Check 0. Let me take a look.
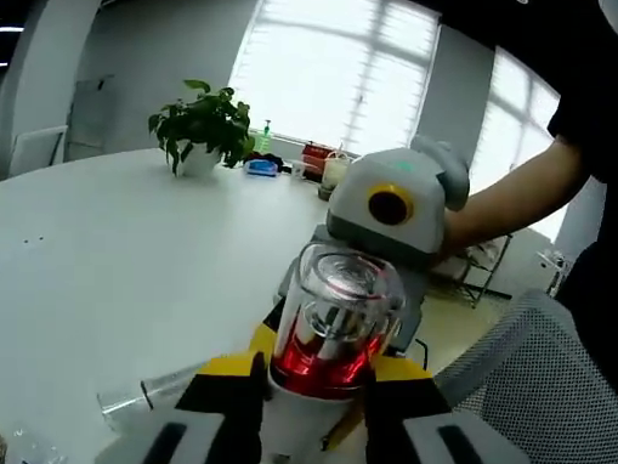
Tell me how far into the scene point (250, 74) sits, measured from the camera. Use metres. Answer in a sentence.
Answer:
That's 2.06 m.
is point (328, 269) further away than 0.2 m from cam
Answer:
No
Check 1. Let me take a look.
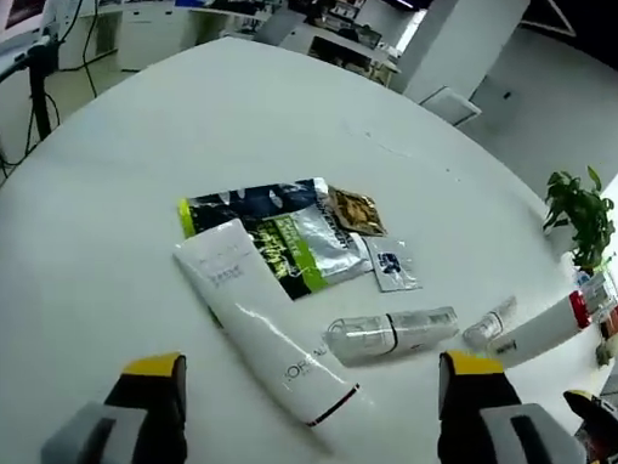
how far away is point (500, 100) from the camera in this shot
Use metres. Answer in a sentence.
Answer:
I'd estimate 2.26 m.
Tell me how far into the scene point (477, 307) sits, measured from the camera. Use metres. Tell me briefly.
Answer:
About 0.26 m.
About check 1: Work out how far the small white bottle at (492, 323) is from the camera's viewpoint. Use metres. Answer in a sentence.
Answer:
That's 0.21 m.
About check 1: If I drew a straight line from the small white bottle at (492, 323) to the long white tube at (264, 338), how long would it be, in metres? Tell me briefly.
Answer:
roughly 0.24 m
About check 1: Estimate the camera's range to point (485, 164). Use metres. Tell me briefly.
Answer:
Looks like 0.74 m.
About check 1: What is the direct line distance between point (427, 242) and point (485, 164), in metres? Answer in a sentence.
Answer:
I'd say 0.70 m.
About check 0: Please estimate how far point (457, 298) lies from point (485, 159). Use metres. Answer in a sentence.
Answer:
My estimate is 1.44 m.
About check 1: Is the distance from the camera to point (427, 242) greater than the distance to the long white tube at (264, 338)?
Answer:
Yes
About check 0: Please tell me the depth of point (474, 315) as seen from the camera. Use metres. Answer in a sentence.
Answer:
Point (474, 315) sits about 1.94 m away.
